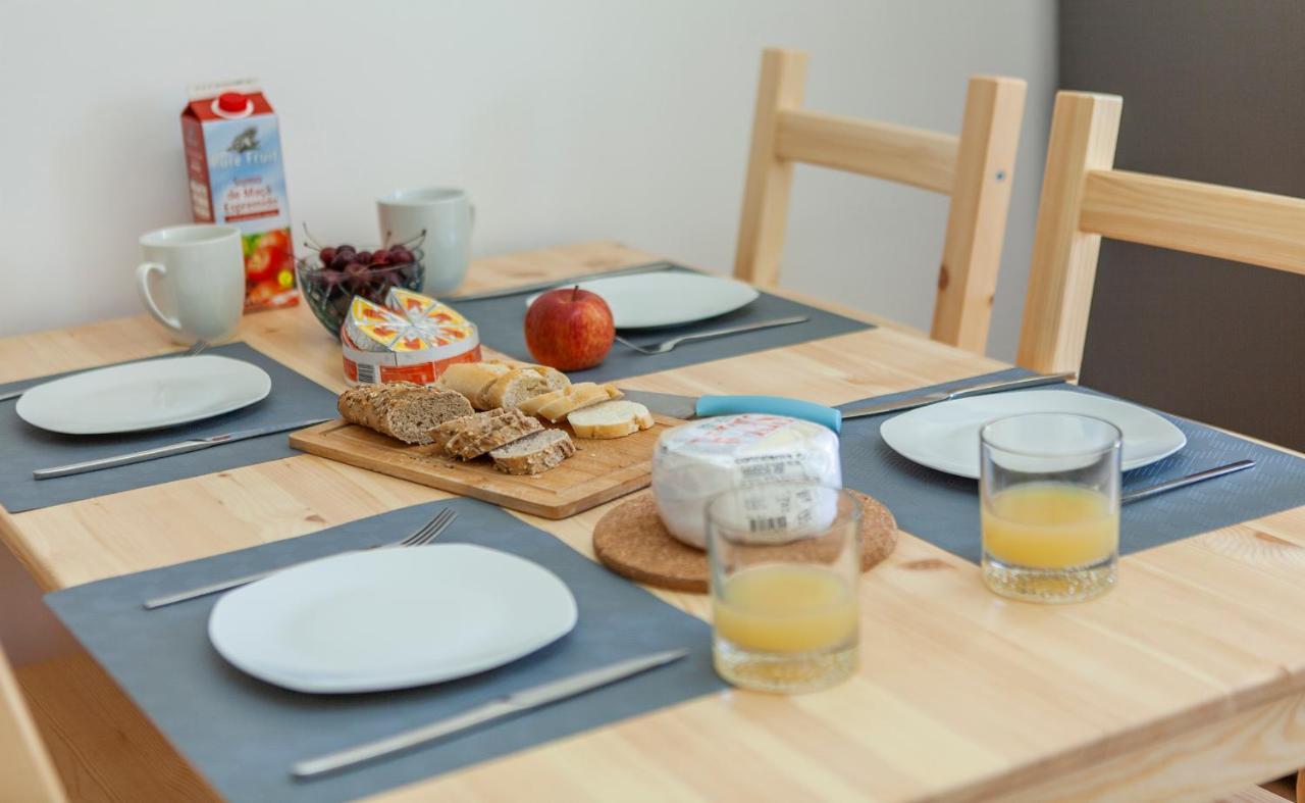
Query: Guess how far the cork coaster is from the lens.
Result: 1.25 meters
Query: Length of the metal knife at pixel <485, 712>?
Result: 0.21 meters
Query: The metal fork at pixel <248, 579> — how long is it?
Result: 0.20 meters
